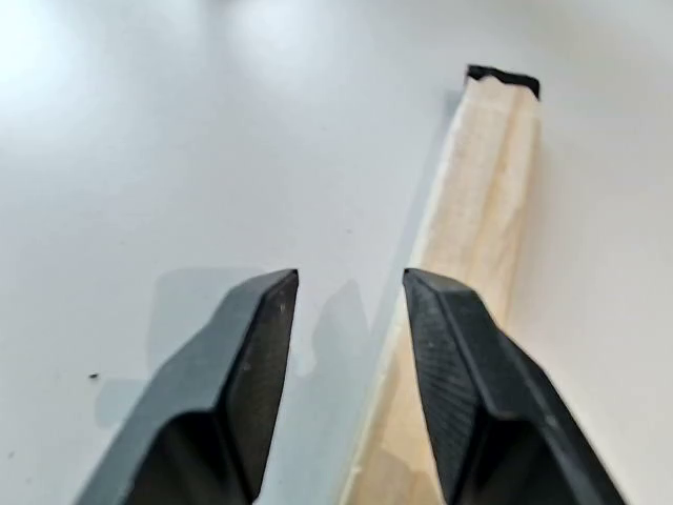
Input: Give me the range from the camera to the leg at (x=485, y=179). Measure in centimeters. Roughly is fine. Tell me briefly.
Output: The distance from the camera to the leg at (x=485, y=179) is 14 cm.
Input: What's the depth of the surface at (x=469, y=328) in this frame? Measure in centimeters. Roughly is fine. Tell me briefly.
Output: The surface at (x=469, y=328) lies at roughly 6 cm from the camera.
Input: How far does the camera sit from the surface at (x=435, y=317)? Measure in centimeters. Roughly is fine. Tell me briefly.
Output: The surface at (x=435, y=317) has a depth from the camera of 7 cm.
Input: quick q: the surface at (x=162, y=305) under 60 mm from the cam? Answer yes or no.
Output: No.
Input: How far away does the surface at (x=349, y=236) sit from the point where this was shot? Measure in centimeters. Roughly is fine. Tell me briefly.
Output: The estimated depth of the surface at (x=349, y=236) from the camera is 14 cm.
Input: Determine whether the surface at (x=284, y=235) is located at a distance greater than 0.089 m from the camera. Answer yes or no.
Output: Yes.
